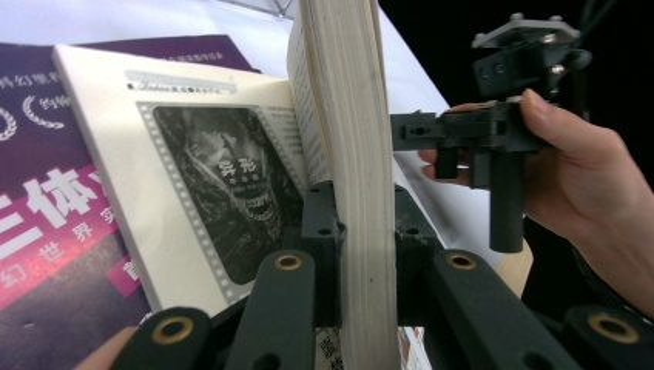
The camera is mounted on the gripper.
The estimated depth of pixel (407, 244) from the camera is 8 cm.
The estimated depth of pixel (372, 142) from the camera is 8 cm.
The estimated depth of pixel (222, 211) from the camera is 14 cm.
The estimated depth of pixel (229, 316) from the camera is 7 cm.
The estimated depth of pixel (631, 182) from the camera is 21 cm.
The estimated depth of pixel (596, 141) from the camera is 20 cm.
